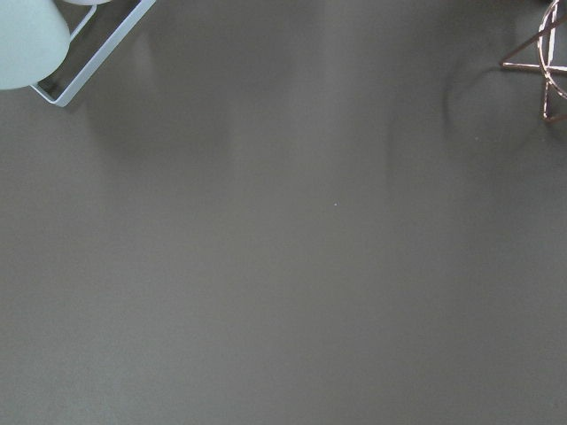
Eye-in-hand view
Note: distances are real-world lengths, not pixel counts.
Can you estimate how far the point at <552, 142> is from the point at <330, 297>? roughly 9.1 inches
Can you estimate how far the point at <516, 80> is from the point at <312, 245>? roughly 8.8 inches
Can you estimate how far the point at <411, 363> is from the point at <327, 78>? roughly 10.1 inches
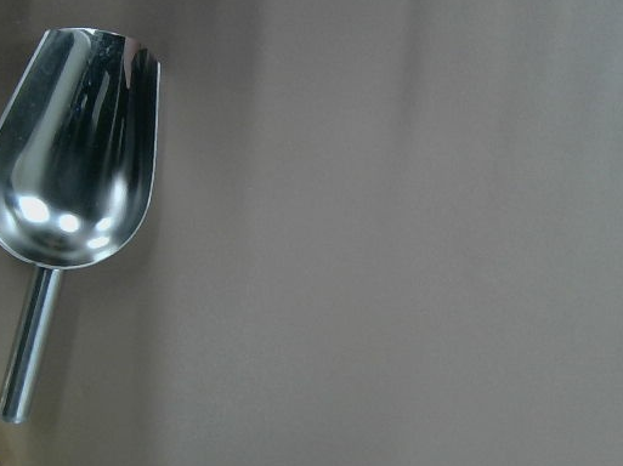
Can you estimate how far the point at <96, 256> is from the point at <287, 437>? roughly 7.3 inches
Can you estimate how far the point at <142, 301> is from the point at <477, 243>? roughly 9.1 inches
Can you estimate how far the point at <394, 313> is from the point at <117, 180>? roughly 8.0 inches
